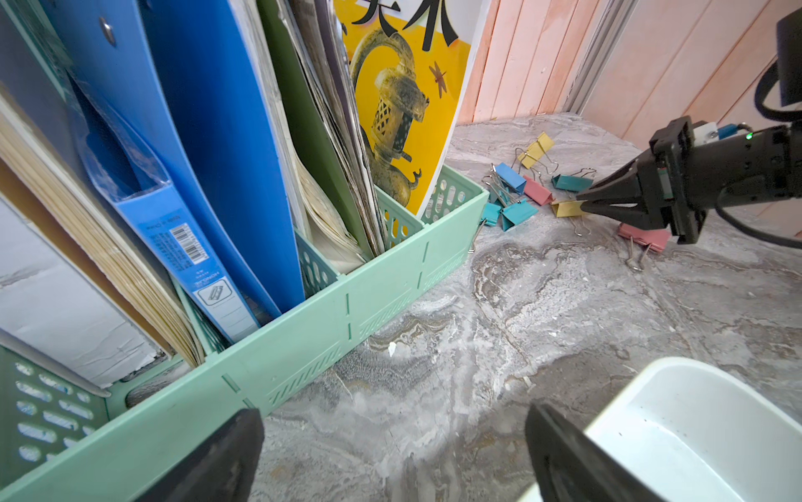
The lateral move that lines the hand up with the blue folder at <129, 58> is 8.4 centimetres to the left.
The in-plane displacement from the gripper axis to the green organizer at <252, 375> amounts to 8.3 centimetres to the left and 4.5 centimetres down.
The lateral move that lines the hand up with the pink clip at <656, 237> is 33.4 centimetres to the right.
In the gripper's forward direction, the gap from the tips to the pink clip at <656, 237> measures 26.7 centimetres.
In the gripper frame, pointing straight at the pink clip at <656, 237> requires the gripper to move down.
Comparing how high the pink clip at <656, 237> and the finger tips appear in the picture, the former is higher.
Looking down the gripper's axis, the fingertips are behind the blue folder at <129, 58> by 4.4 centimetres.
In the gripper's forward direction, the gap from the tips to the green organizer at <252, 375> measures 5.6 centimetres.
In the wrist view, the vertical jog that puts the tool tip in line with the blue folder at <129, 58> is 10.0 centimetres up.
